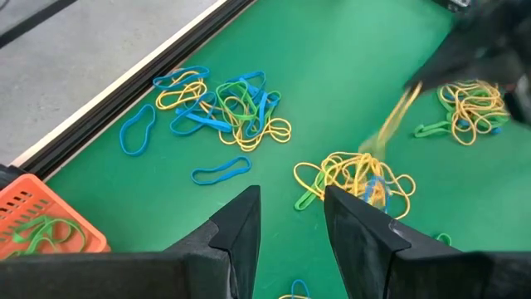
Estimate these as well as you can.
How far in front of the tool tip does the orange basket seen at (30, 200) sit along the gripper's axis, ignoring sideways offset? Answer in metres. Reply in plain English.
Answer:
The fingertips would draw even with the orange basket seen at (30, 200) after a forward move of 0.145 m.
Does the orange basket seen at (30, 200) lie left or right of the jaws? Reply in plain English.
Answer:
To reach the orange basket seen at (30, 200), the hand has to go left.
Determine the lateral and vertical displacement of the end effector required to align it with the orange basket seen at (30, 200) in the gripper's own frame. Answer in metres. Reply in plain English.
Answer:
The in-plane displacement from the gripper axis to the orange basket seen at (30, 200) amounts to 0.258 m left and 0.087 m down.
